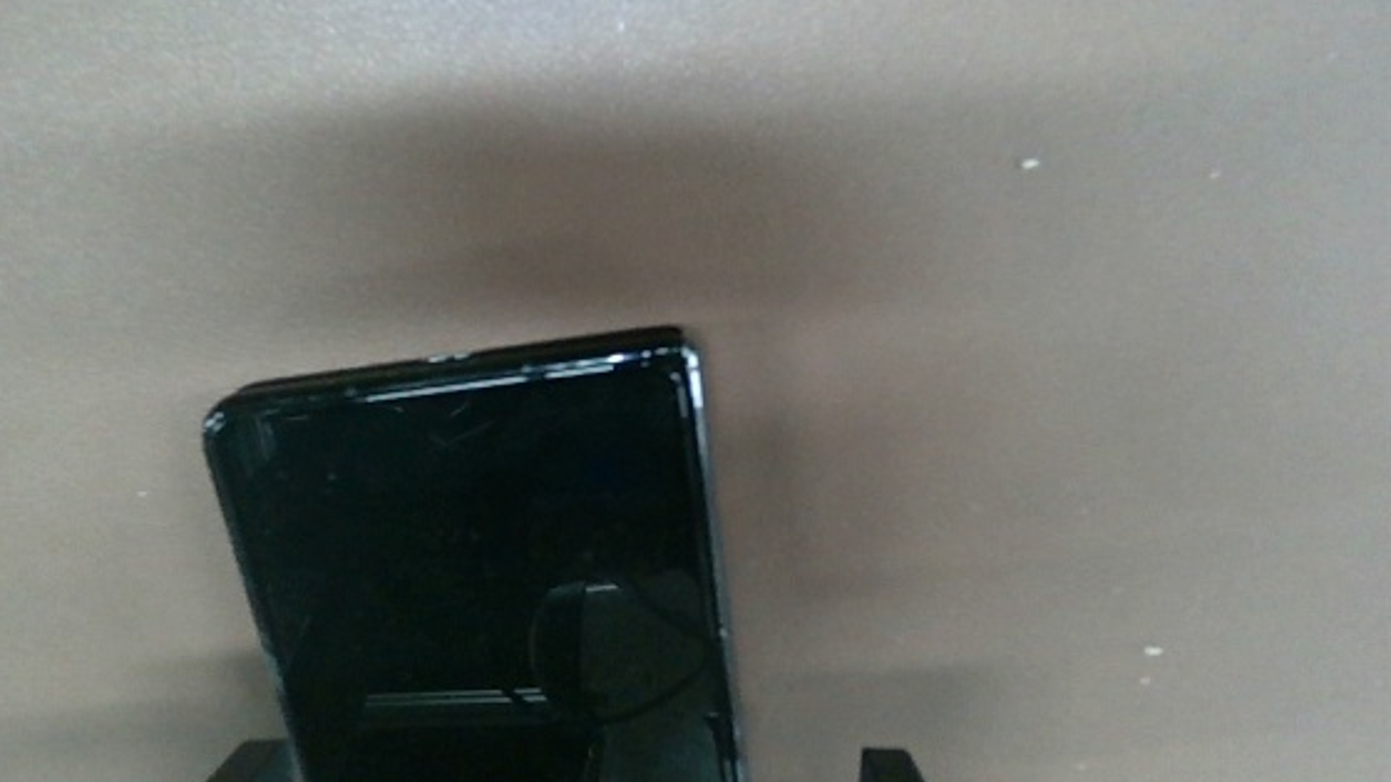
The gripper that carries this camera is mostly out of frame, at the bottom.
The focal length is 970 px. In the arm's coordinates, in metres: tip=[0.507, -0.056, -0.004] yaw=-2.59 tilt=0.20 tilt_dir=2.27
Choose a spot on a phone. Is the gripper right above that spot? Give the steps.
Phone: at (495, 669)
Spot straight below the gripper: (586, 770)
Offset right in the picture ≈ -0.013 m
Offset up in the picture ≈ 0.026 m
Picture right, in the arm's axes = (cos(yaw), sin(yaw)) = (cos(-2.59), sin(-2.59)) = (-0.852, -0.524)
Picture up, in the arm's axes = (-sin(yaw), cos(yaw)) = (0.524, -0.852)
Move = offset right * picture right + offset up * picture up = -0.013 * (-0.852, -0.524) + 0.026 * (0.524, -0.852) = (0.025, -0.015) m
Target = tip + move = (0.507, -0.056) + (0.025, -0.015) = (0.532, -0.071) m
Distance to move = sqrt(0.025^2 + (-0.015)^2) = 0.029 m
Lined up (within 0.02 m)? 0.029 >= 0.02, so no
